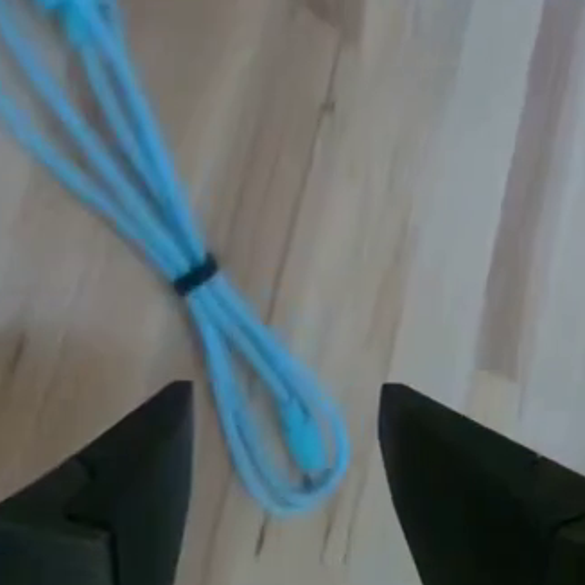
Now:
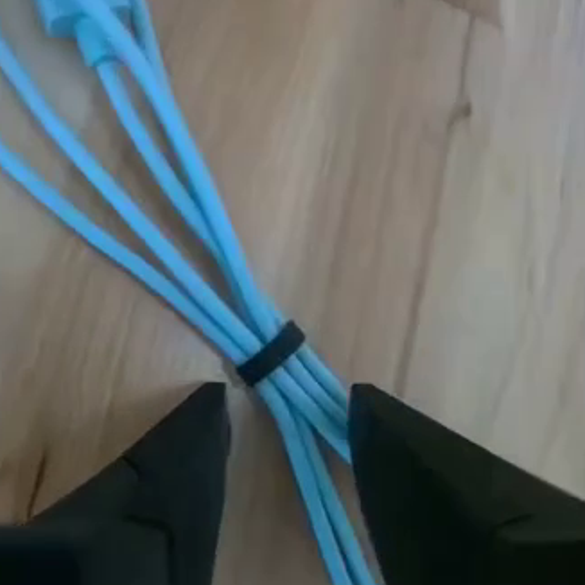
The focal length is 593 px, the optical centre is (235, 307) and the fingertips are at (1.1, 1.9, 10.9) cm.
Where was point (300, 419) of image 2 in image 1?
[218, 329]
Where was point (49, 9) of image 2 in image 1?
[48, 1]
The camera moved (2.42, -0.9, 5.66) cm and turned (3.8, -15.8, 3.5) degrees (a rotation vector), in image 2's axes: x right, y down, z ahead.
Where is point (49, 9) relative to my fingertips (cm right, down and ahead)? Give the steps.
Match in image 1: (48, 1)
Lens distortion: small
Without the rotation = (48, 1) rotated by (-3.8, 15.8, -3.5) degrees = (205, 69)
Parallax in x = 205 - 49 = 156 px
Pixels from centre = 205 - 235 = -30 px
Depth = (focal length * move right - pixels from centre * move ahead) / parallax = (593 * 2.42 - (-30) * 5.66) / 156 = (1435.06 - (-169.8)) / 156 = 1604.86 / 156 = 10.3 cm
Right of the camera = (x - centre x) * depth / focal length = (49 - 235) * 10.3 / 593 = -3.2 cm
Down from the camera = (y - centre y) * depth / focal length = (9 - 307) * 10.3 / 593 = -5.2 cm
From the fingertips = (right, down, depth) - fingertips = (-3.2, -5.2, 10.3) - (1.1, 1.9, 10.9) = (-4.3, -7.1, -0.6) cm
Between the fingers? no
